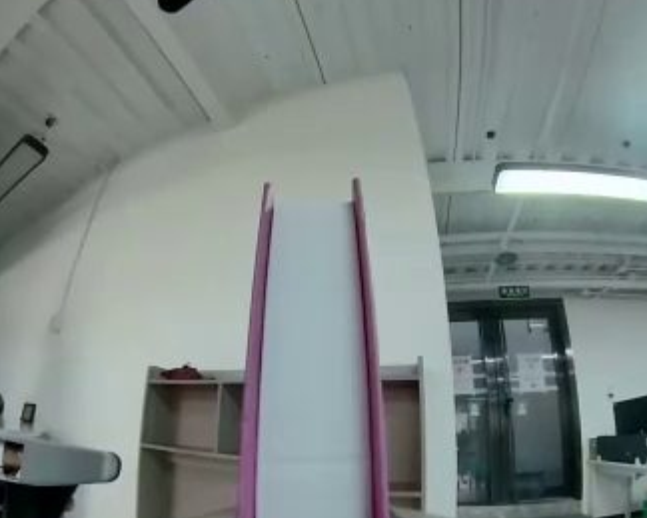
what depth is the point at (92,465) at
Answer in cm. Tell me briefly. The camera sees the point at (92,465) at a depth of 15.8 cm.
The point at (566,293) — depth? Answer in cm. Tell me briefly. The range from the camera to the point at (566,293) is 325.2 cm.
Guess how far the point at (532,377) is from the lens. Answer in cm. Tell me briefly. The camera sees the point at (532,377) at a depth of 301.8 cm.
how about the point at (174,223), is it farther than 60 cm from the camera Yes.
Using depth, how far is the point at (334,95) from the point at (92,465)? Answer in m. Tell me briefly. Taking depth into account, the point at (334,95) and the point at (92,465) are 1.824 m apart.
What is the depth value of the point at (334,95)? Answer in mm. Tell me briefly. The point at (334,95) sits 1643 mm from the camera.
